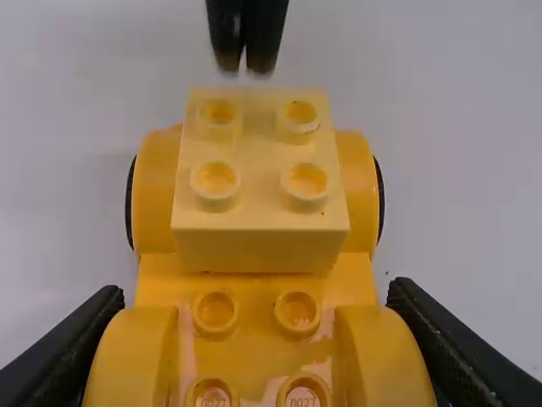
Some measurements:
the paler yellow brick @ (x=259, y=246) side-to-side offset ... Right: 0.001 metres.
up-down alignment to the paler yellow brick @ (x=259, y=246), tool frame ... Up: 0.022 metres.
